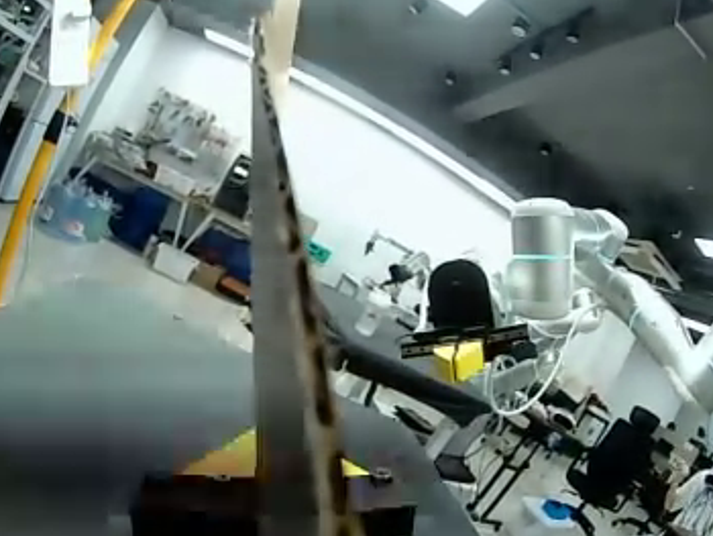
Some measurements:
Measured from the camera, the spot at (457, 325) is 0.44 meters away.
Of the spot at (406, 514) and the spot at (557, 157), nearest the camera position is the spot at (406, 514).
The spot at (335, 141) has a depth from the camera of 4.73 meters.
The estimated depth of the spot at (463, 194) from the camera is 5.08 meters.
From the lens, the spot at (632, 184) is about 4.26 meters away.
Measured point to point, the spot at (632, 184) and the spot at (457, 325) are 5.09 meters apart.
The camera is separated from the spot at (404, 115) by 4.72 meters.
